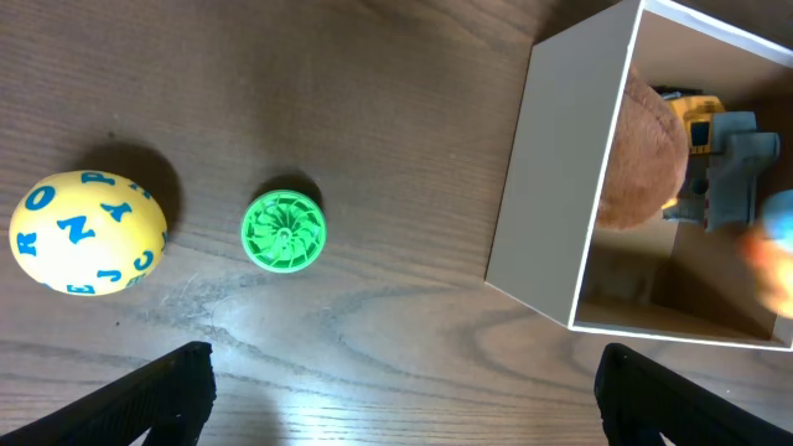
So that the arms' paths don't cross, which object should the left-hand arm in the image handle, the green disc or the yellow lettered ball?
the yellow lettered ball

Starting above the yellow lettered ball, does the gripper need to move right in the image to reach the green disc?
yes

